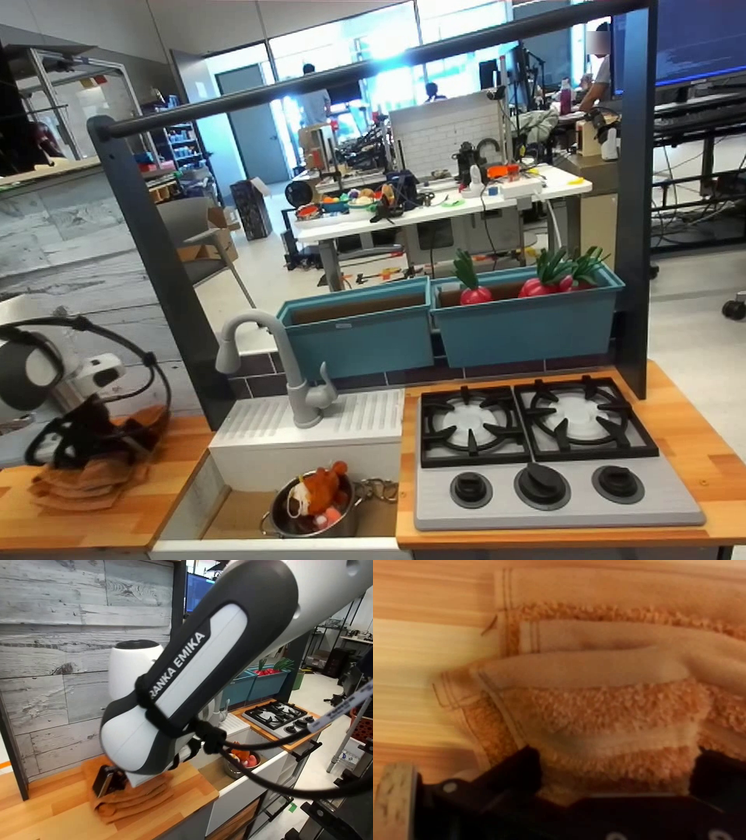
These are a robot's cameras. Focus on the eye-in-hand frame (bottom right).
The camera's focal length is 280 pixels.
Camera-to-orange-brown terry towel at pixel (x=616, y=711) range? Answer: 11 cm
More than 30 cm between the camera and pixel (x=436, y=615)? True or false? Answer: false
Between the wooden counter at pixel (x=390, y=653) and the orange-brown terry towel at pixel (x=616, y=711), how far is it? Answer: 10 cm
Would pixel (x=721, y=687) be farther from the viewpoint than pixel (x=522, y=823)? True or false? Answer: true
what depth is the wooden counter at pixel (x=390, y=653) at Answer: 12 cm
